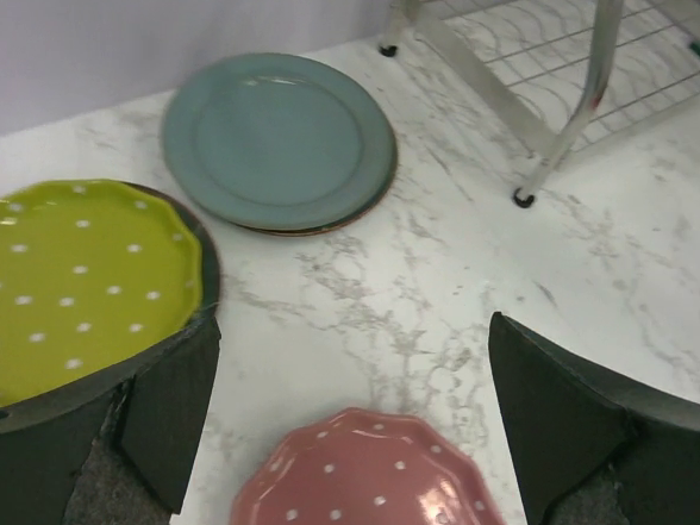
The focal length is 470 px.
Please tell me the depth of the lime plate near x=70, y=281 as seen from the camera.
14.4 in
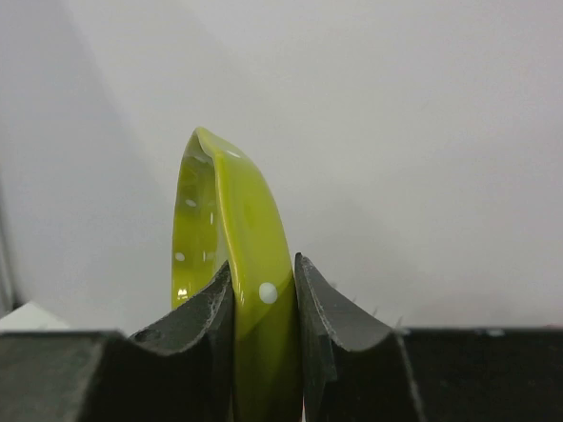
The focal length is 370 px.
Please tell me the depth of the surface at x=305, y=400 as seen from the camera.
4.2 in
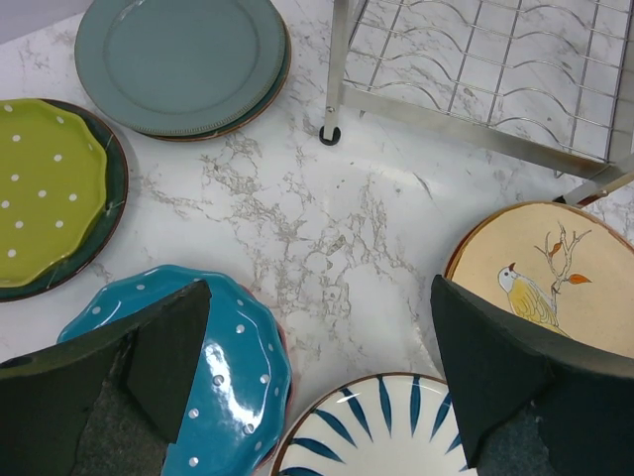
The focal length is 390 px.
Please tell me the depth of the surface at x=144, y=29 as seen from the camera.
16.9 in
